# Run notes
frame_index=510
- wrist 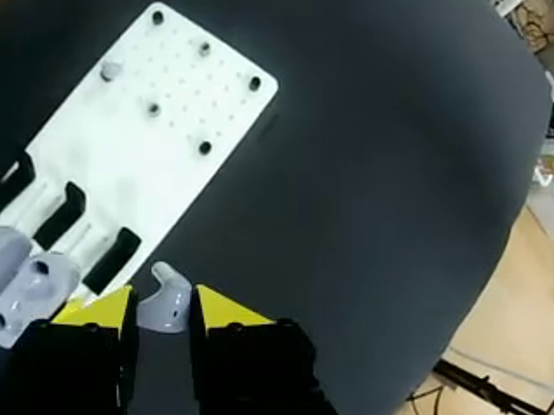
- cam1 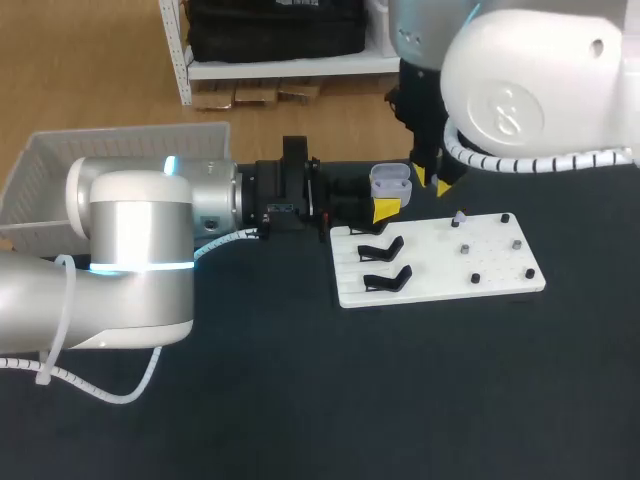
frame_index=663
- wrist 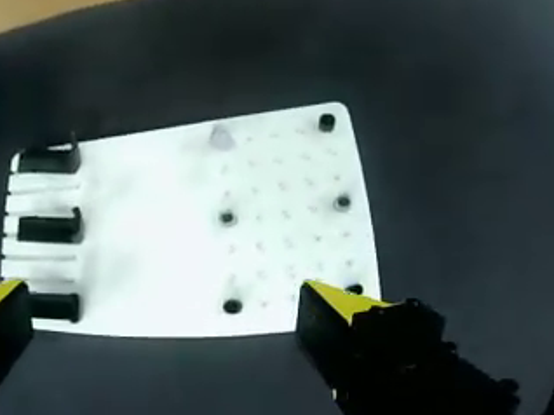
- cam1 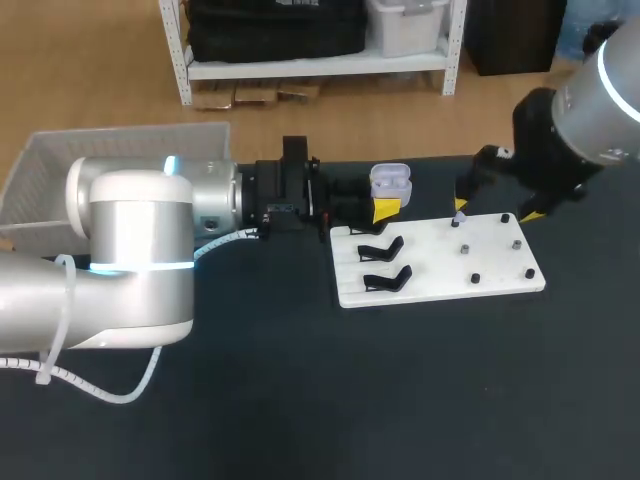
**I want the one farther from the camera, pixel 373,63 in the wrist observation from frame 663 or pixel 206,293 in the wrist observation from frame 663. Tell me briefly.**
Pixel 373,63 in the wrist observation from frame 663, I'd say.

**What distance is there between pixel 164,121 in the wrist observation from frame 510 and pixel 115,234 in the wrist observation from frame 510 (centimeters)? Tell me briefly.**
About 11.5 centimeters apart.

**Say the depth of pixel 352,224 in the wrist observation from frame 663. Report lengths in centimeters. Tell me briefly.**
Close to 25.7 centimeters.

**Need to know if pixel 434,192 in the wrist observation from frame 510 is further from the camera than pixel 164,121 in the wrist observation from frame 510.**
yes

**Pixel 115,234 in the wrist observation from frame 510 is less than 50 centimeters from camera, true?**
yes

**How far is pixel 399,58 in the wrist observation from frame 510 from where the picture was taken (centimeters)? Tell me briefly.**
It's 39.5 centimeters away.

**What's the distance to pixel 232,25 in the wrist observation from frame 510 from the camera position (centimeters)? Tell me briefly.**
35.0 centimeters or so.

